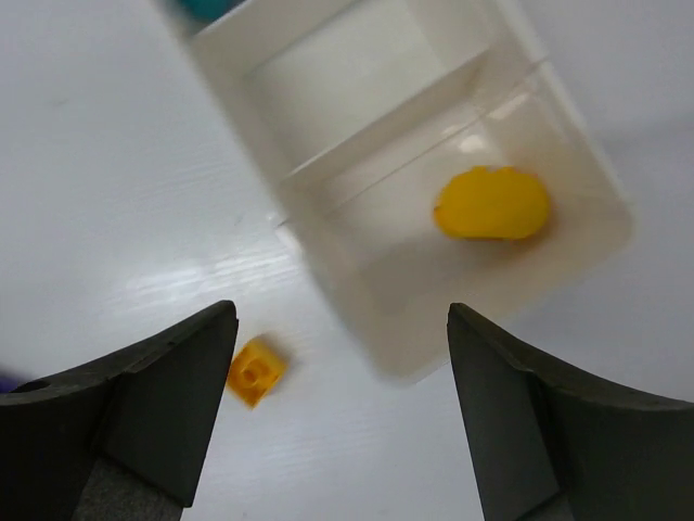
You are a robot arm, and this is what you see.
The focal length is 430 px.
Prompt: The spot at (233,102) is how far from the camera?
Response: 237 millimetres

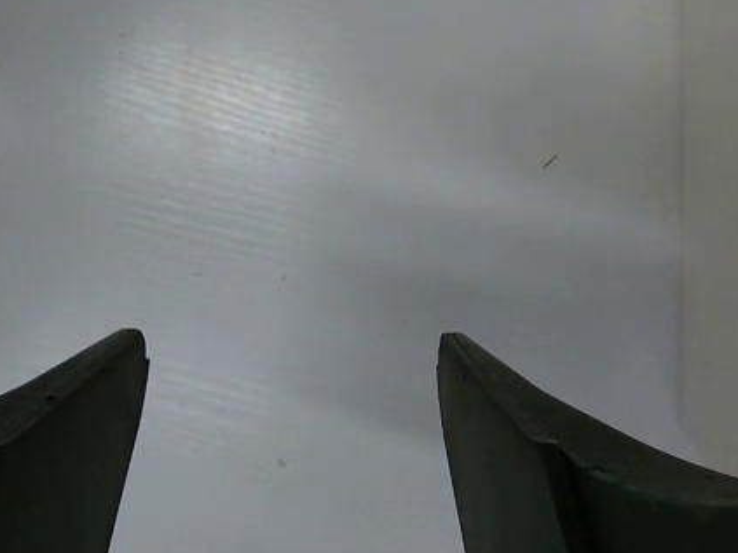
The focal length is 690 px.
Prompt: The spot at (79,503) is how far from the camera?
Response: 106 millimetres

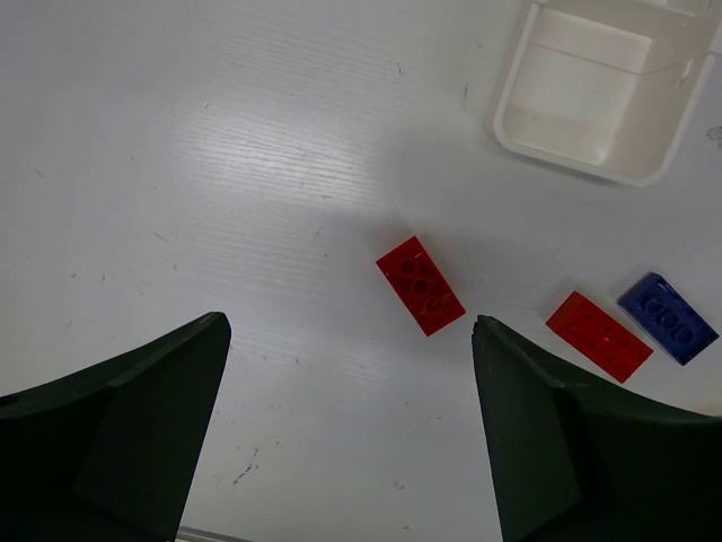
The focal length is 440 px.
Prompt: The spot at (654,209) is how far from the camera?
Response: 298 millimetres

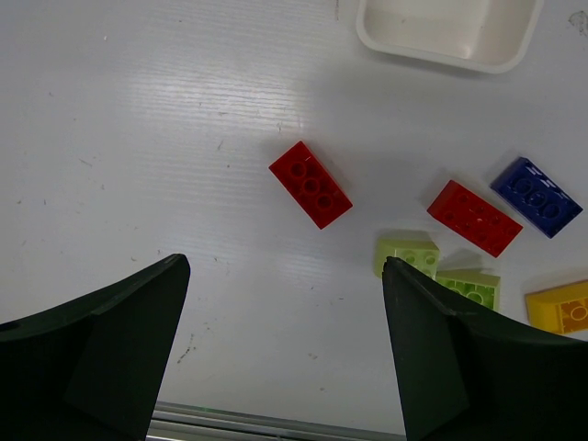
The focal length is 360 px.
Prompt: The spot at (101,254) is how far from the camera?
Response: 325 millimetres

